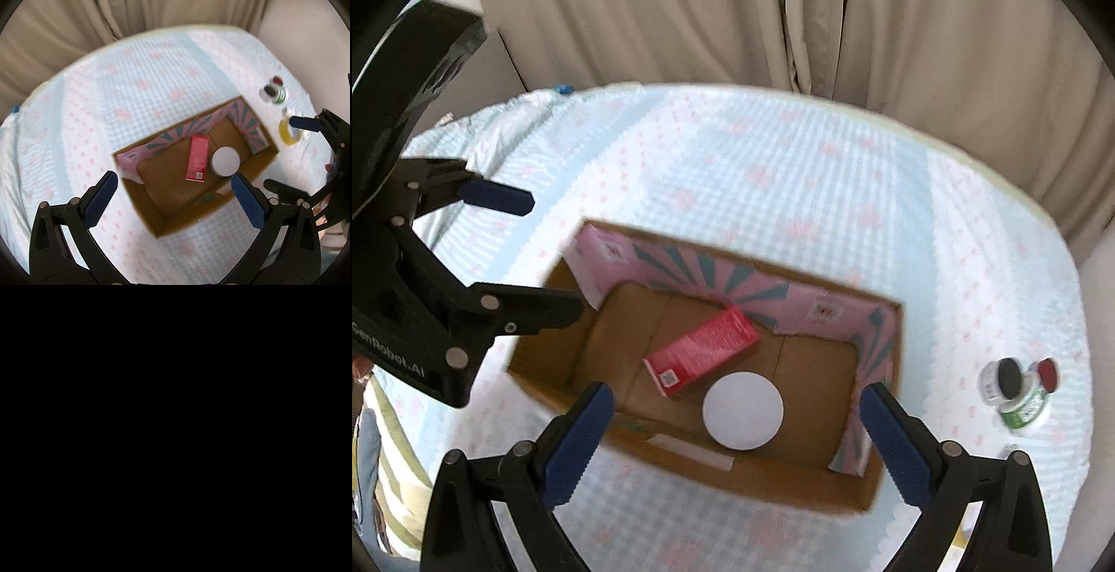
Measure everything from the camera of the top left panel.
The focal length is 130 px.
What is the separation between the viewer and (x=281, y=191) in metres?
0.10

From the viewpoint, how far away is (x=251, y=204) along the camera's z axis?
7.1cm

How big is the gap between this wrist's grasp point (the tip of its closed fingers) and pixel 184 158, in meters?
0.19

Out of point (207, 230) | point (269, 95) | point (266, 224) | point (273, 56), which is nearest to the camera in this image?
point (266, 224)

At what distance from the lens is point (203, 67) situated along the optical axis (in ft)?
1.38

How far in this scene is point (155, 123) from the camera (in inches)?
13.50

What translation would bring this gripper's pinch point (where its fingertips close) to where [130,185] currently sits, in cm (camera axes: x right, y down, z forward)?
(-8.0, 5.3, 9.1)

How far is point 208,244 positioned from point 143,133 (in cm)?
32.5

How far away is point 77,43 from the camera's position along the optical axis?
38.8 centimetres

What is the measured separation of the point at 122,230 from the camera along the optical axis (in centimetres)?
24.5

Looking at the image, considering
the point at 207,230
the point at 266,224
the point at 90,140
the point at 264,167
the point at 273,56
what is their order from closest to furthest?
1. the point at 266,224
2. the point at 264,167
3. the point at 207,230
4. the point at 90,140
5. the point at 273,56

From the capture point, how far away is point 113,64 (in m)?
0.41

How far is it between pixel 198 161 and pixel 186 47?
0.44 meters

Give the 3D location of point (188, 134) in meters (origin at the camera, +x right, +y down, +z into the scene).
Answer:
(0.030, -0.005, 0.303)

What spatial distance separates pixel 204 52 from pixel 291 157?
498 mm

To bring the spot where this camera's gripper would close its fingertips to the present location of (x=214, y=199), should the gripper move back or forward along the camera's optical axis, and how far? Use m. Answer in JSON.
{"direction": "forward", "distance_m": 0.102}

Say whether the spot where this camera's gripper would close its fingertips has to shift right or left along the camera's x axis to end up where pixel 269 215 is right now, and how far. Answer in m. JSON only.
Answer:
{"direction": "right", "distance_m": 0.055}

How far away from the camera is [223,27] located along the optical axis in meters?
0.56

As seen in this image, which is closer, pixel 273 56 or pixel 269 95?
pixel 269 95

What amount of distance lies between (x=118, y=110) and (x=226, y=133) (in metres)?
0.30

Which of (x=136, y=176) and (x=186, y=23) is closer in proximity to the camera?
(x=136, y=176)

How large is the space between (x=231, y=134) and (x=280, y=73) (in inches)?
18.96

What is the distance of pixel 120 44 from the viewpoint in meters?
0.46

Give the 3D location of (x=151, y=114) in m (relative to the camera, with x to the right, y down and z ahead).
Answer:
(-0.063, -0.058, 0.352)

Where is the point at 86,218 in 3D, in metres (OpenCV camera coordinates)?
(-0.052, 0.048, 0.055)

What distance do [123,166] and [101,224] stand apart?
0.19 m
